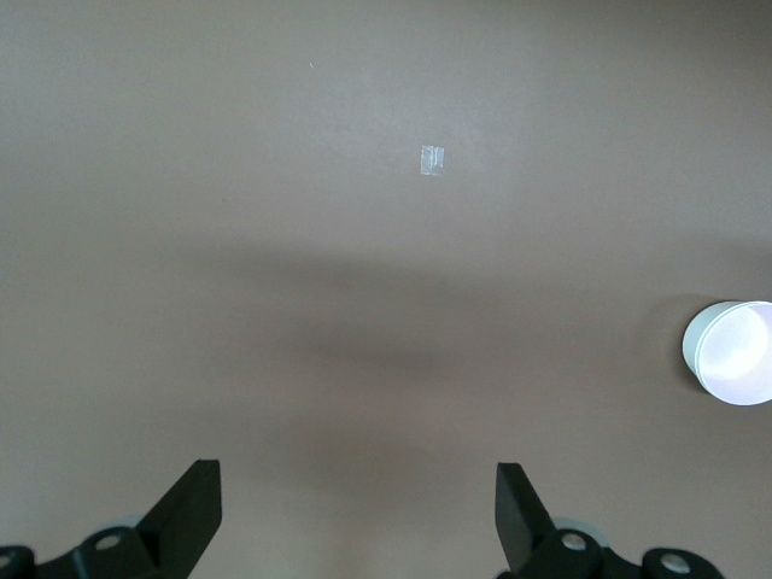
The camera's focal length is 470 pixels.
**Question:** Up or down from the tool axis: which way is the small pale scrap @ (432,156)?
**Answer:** up

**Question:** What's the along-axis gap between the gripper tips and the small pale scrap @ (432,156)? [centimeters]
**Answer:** 36.8

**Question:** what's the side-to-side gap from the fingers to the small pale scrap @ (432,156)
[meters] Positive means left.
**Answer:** -0.057

